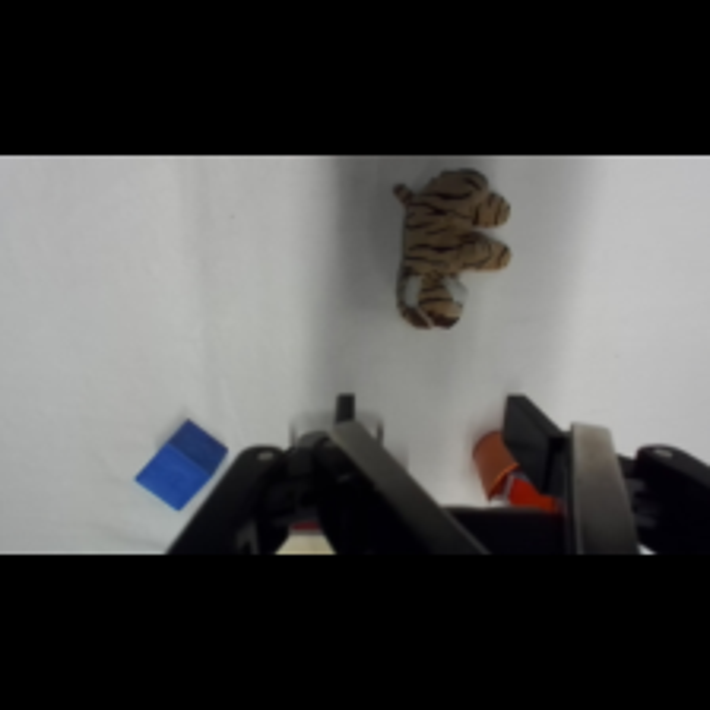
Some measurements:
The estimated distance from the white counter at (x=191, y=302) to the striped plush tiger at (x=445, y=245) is 254 millimetres.
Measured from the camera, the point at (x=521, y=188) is 362 millimetres away.
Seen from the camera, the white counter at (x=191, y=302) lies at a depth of 389 millimetres.
